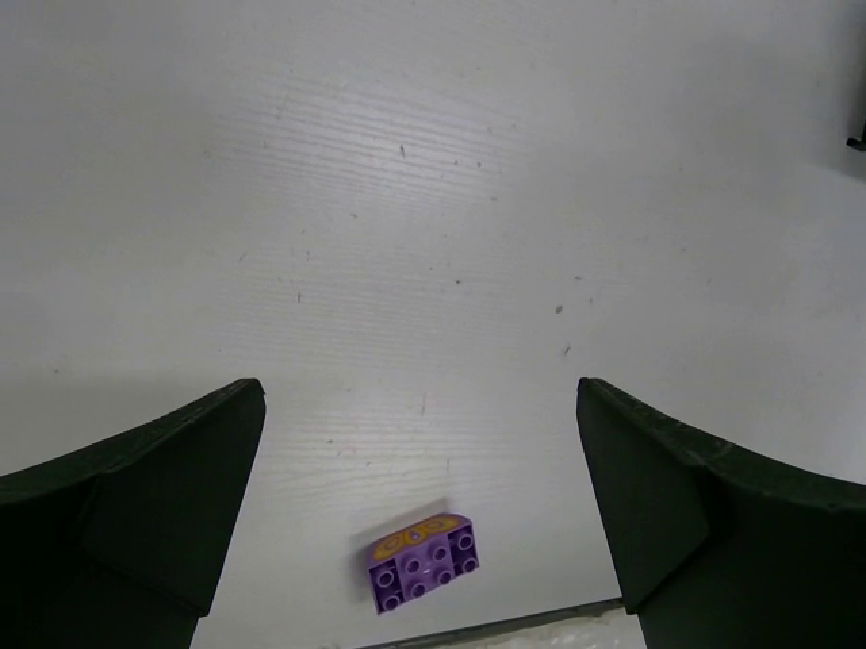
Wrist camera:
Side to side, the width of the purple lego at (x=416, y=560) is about 3.5 centimeters.
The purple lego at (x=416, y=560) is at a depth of 27.9 centimeters.
